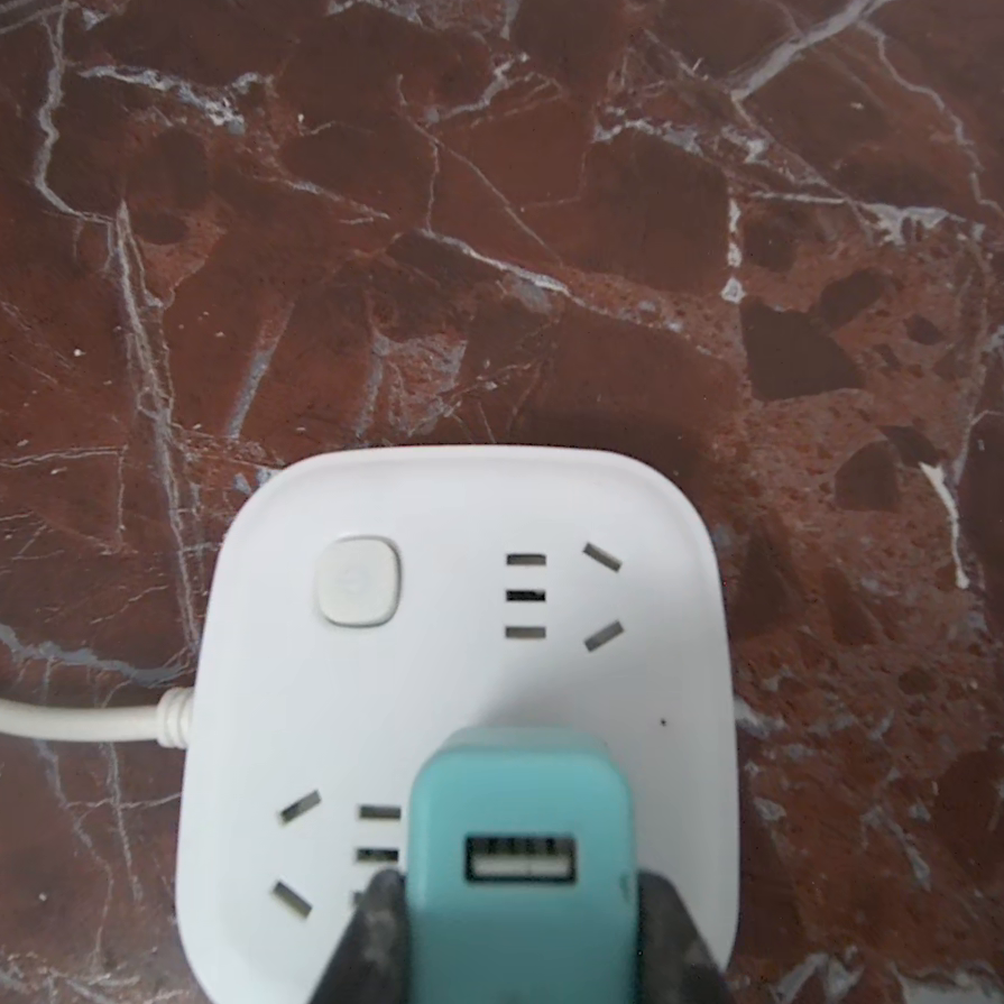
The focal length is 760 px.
[INFO] the teal plug near (519, 893) depth estimate: 8 cm
[INFO] camera-to-round switch distance: 14 cm
